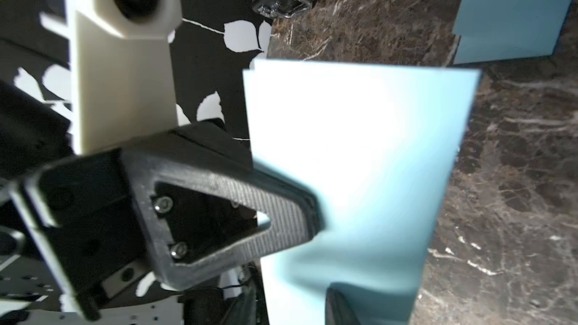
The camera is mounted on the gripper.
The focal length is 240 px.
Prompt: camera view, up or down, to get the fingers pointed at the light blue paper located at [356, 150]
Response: up

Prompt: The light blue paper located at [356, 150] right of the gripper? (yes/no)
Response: yes

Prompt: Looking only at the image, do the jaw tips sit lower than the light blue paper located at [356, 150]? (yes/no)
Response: yes

